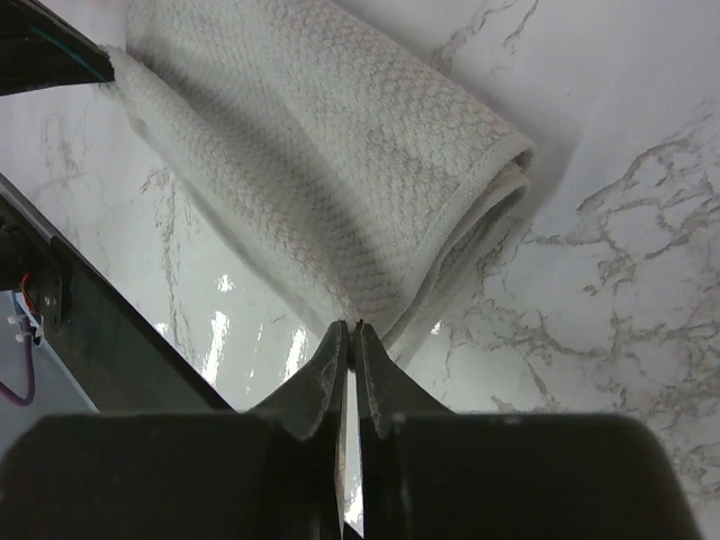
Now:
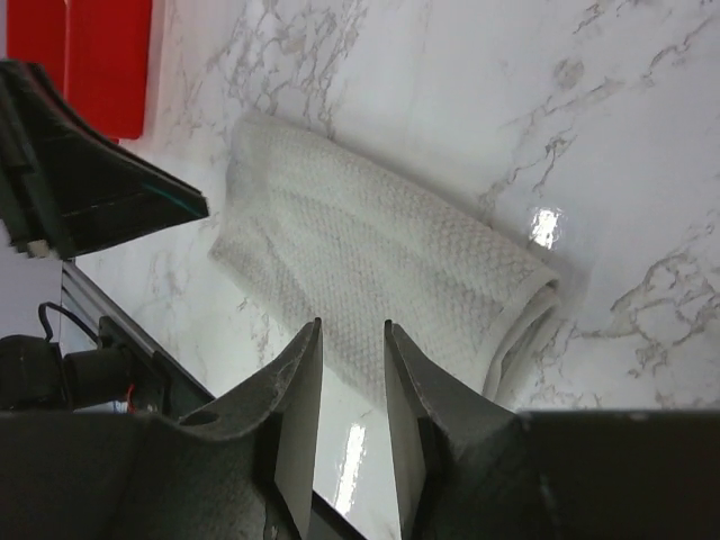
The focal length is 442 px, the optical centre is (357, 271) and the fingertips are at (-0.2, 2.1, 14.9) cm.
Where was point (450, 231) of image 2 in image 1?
[399, 74]
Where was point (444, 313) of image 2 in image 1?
[377, 189]
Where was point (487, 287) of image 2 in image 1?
[441, 154]
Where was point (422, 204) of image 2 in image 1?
[364, 37]
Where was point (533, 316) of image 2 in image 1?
[494, 200]
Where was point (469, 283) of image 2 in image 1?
[415, 148]
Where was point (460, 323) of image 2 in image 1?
[399, 203]
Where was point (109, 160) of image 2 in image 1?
out of view
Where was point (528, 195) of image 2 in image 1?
[496, 50]
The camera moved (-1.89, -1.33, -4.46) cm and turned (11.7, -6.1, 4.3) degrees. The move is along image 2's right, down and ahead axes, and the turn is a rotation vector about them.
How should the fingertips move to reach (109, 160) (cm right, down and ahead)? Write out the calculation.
In image 1: out of view, so can't triangulate
Depth by eye ≈ 24.2 cm
Right of the camera ≈ -13.8 cm
Down from the camera ≈ -6.2 cm
From the fingertips = (right, down, depth) - fingertips = (-13.8, -6.2, 24.2) - (-0.2, 2.1, 14.9) = (-13.6, -8.3, 9.3) cm
Would the fingertips close on that exact spot? no
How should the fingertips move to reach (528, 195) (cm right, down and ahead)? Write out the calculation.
In image 1: (496, 50)
Lens distortion: small
Without the rotation = (496, 50) rotated by (-11.7, 6.1, -4.3) degrees = (523, 137)
Shift in y = 137 - 195 = -58 px
Pixels from centre = 137 - 271 = -134 px
Depth = (focal length · move down - pixels from centre · move ahead) / shift = (442 · (-1.33) - (-134) · (-4.46)) / (-58) = (-587.86 - 597.64) / (-58) = -1185.5 / (-58) = 20.4 cm
Right of the camera = (x - centre x) · depth / focal length = (528 - 357) · 20.4 / 442 = 7.9 cm
Down from the camera = (y - centre y) · depth / focal length = (195 - 271) · 20.4 / 442 = -3.5 cm
From the fingertips = (right, down, depth) - fingertips = (7.9, -3.5, 20.4) - (-0.2, 2.1, 14.9) = (8.1, -5.6, 5.5) cm
Would the fingertips close on that exact spot? no
